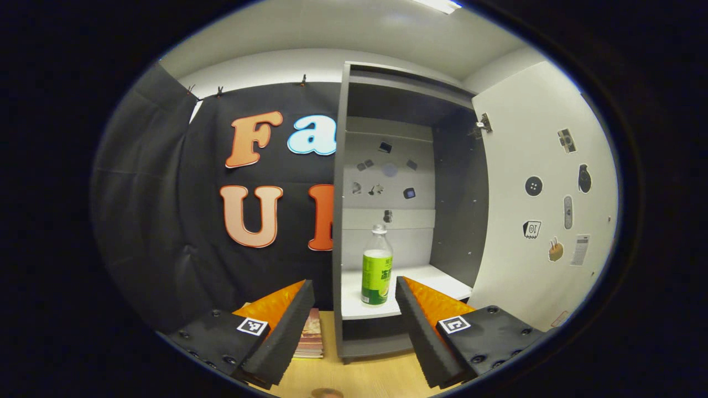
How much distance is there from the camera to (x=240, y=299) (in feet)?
2.401

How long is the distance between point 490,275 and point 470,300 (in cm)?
9.8

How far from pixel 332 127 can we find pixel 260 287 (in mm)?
976

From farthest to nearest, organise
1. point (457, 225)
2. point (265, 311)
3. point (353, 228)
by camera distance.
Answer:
1. point (353, 228)
2. point (457, 225)
3. point (265, 311)

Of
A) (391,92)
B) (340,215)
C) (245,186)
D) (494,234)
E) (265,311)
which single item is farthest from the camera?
(245,186)

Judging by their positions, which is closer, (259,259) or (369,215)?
(369,215)

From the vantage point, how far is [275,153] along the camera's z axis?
2.410 ft

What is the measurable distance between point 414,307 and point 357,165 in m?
0.569

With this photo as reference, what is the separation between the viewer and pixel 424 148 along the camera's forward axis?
25.24 inches

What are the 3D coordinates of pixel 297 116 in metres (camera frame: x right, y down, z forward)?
(-0.278, -0.477, 0.760)

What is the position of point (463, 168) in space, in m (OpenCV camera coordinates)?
(0.336, -0.113, 0.454)

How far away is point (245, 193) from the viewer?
2.335ft

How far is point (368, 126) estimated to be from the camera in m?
0.622

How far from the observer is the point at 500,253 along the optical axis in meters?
0.289

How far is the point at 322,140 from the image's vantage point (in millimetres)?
759

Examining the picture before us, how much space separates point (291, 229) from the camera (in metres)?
0.727

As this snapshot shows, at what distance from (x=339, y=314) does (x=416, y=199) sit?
1.667 ft

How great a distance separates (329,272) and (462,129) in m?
0.812

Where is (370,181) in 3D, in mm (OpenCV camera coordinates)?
(60, -78, 616)

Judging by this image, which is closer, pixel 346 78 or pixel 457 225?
pixel 346 78

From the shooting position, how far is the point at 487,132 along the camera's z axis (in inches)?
12.71

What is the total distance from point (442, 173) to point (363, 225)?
1.168 ft

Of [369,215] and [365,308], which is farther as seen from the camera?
[369,215]
